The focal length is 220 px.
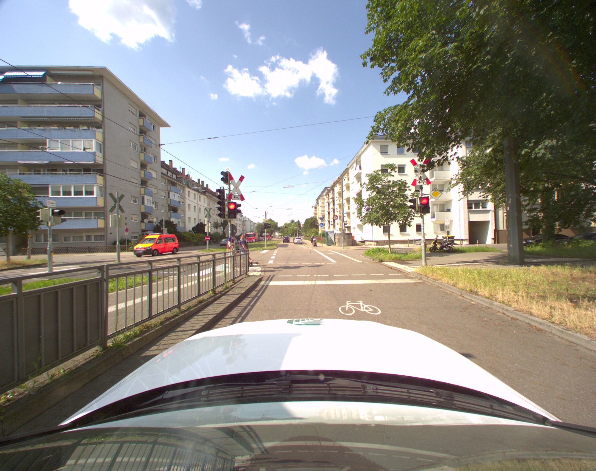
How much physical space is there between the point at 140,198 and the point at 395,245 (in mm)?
38941

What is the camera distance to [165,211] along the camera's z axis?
44548mm

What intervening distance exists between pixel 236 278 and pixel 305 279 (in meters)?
2.30

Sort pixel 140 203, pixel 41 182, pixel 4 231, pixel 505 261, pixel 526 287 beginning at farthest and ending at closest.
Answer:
pixel 140 203 → pixel 41 182 → pixel 4 231 → pixel 505 261 → pixel 526 287

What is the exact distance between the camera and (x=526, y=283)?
18.7 feet

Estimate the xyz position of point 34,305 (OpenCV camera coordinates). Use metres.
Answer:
(-6.28, 1.65, 5.24)

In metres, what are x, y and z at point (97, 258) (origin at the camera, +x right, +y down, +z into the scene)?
(-20.60, 2.38, 22.49)

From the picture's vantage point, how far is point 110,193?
45.3ft

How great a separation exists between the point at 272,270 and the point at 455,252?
14159mm

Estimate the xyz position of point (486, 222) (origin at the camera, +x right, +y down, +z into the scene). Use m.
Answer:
(24.37, -1.46, 29.46)

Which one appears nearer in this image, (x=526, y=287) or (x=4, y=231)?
(x=526, y=287)

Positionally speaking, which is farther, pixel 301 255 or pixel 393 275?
pixel 301 255

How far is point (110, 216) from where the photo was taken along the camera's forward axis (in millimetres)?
13812

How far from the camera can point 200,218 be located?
200 feet

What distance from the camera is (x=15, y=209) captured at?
15296 millimetres

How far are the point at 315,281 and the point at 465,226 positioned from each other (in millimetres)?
29641

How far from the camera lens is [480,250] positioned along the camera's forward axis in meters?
16.5

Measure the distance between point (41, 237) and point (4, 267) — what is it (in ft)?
61.2

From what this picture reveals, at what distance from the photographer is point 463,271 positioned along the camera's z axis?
23.8ft

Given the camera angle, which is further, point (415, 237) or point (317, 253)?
point (415, 237)

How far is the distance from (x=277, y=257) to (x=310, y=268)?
262 inches

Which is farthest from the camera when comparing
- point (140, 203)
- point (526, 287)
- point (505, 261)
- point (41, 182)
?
point (140, 203)

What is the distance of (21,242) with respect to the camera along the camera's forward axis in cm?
2878
